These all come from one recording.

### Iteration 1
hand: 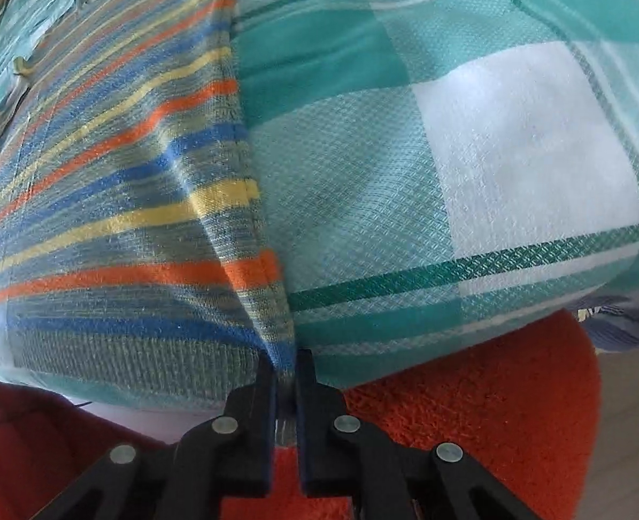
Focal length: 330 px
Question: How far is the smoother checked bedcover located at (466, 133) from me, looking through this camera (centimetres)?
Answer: 10.5

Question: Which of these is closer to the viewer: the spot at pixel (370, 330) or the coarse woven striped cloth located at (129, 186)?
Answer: spot at pixel (370, 330)


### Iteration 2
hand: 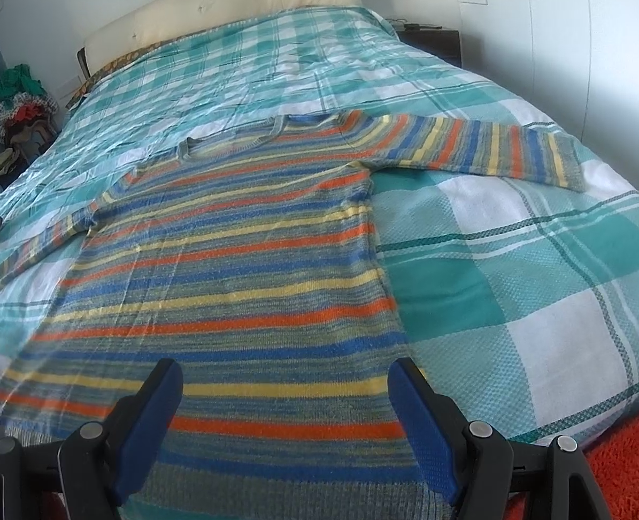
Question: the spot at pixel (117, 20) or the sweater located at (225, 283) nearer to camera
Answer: sweater located at (225, 283)

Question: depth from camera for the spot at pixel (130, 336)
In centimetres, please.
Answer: 22.9

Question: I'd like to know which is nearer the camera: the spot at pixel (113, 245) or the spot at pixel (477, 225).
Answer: spot at pixel (477, 225)


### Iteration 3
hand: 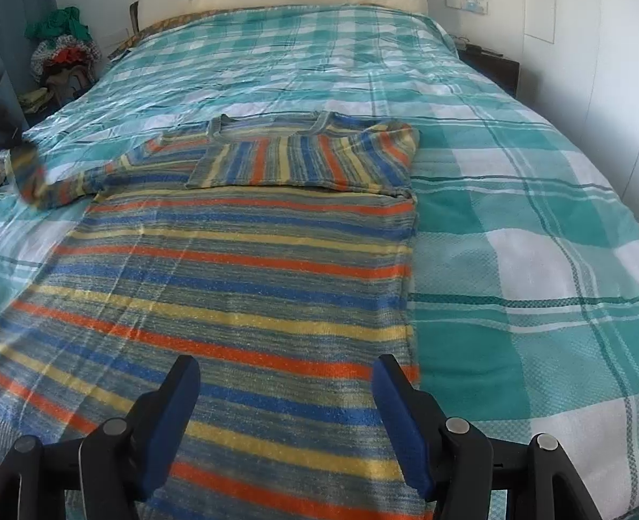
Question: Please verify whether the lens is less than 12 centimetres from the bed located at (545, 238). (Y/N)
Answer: N


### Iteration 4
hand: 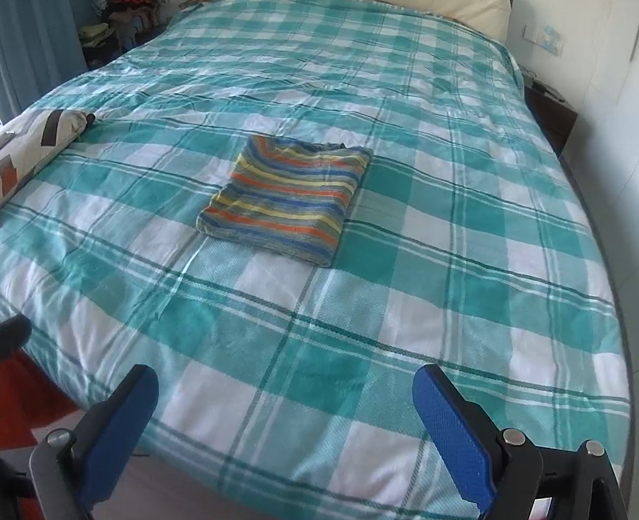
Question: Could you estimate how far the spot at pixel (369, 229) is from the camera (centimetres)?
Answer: 45.6

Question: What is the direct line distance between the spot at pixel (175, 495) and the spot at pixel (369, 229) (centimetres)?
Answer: 69.5

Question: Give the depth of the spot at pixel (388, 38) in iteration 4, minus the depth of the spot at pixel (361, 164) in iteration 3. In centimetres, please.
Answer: 81.6

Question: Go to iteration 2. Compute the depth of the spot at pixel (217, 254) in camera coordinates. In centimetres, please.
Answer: 28.3

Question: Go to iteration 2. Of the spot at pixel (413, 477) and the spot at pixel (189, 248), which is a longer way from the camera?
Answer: spot at pixel (189, 248)

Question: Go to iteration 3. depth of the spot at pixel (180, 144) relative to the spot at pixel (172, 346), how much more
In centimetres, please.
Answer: 24.7

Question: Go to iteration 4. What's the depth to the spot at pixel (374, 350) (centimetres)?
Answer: 34.2

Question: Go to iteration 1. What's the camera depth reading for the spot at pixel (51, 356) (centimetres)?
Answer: 14.9

